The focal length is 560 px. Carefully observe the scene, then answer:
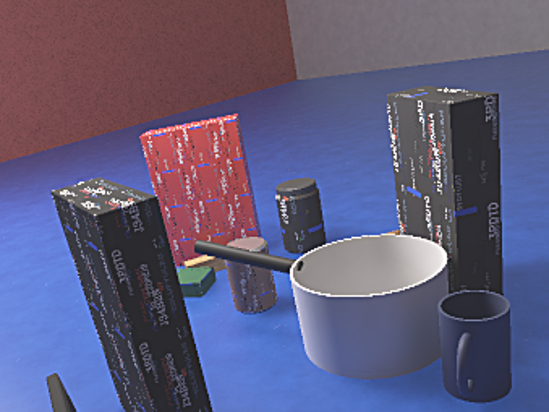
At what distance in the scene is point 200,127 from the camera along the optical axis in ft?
3.585

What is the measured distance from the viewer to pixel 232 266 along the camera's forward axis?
884mm

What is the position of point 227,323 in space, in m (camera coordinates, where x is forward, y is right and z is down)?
(0.885, -0.076, 0.189)

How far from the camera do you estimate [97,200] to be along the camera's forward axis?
53.3cm

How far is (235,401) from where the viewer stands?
67.6 centimetres

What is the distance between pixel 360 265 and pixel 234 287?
207 mm

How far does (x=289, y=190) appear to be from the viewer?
1.088 meters

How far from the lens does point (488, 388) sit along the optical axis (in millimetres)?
599

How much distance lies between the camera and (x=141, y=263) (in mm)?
503

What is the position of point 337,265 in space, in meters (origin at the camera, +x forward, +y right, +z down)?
(0.835, 0.093, 0.088)

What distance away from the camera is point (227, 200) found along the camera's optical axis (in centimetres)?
113.1

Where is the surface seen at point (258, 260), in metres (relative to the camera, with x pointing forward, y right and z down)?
(0.801, -0.024, 0.078)

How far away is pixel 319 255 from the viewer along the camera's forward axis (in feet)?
2.684

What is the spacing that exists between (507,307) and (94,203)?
17.05 inches
